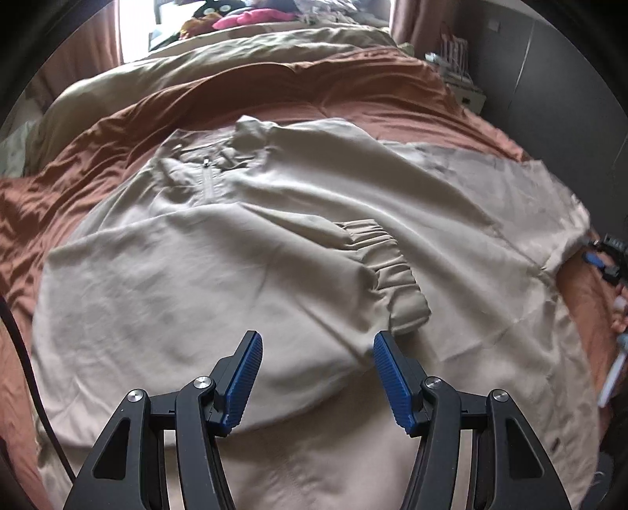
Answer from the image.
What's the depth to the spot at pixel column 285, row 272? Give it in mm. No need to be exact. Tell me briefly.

The depth is 186 mm.

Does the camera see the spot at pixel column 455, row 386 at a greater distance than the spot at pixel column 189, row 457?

yes

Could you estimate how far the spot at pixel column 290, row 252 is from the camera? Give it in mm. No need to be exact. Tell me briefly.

Somewhere near 190 mm.

